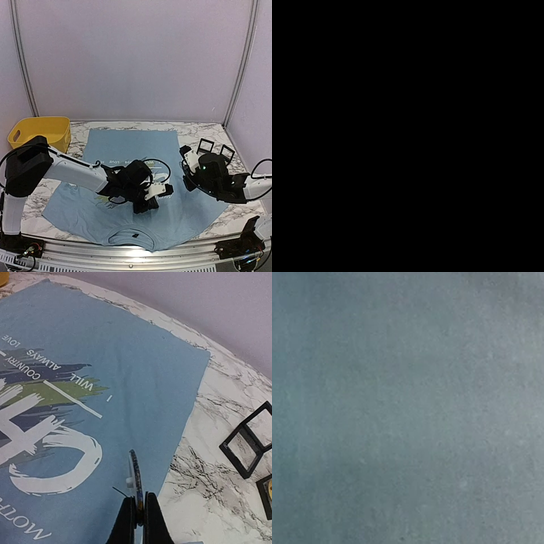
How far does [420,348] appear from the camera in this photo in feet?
0.376

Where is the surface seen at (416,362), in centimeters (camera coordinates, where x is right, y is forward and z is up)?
(0.2, 11.3, 1.1)

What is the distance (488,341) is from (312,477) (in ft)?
0.180

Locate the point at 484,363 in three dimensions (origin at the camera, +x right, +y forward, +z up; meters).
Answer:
(0.019, 0.116, 0.011)

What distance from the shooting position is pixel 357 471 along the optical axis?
0.105 m

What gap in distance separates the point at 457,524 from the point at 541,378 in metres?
0.043

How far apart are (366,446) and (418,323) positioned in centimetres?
3.4

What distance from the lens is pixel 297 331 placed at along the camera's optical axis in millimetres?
113

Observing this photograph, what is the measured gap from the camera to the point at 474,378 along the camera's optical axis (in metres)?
0.114

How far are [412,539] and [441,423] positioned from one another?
0.028 m

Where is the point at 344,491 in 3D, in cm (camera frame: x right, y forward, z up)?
(-1.4, 10.3, -1.9)

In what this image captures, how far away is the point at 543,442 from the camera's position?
113 mm

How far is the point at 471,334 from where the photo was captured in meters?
0.118

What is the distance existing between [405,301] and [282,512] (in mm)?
60

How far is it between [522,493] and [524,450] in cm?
1.0

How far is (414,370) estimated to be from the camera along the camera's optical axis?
4.44 inches

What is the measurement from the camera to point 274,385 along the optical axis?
0.355 ft

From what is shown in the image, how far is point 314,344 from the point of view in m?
0.112
